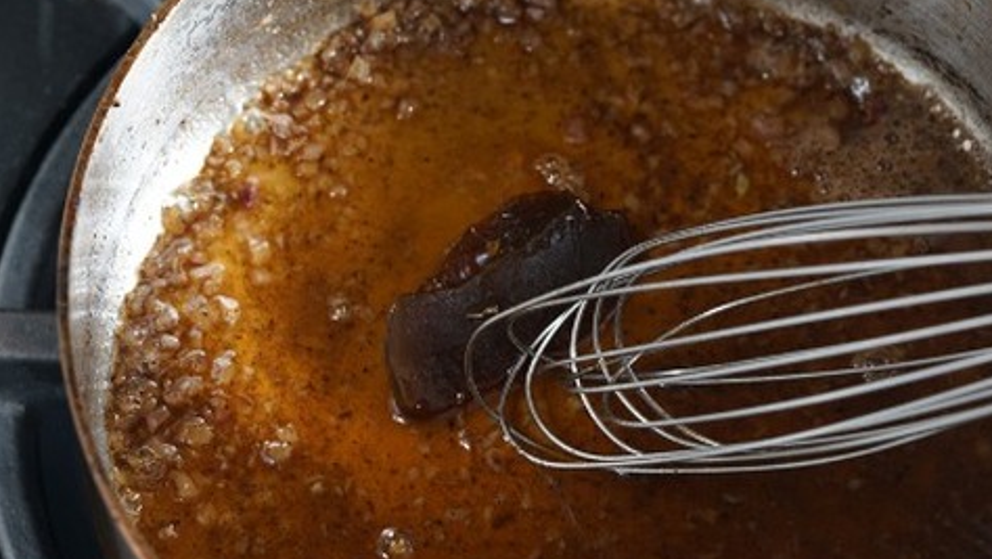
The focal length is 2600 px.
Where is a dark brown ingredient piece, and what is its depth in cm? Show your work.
Location: (486, 289)
Edge pixels: (394, 388), (587, 206)
Apparent size = sqrt((587 - 394)^2 + (388 - 206)^2) = 265 px
Real size: about 4.4 cm
Distance = focal length * real size / apparent size = 2600 * 4.4 / 265 = 43.2 cm
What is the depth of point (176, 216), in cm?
45.7
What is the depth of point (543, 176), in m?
0.455
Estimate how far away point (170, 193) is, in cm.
45.9
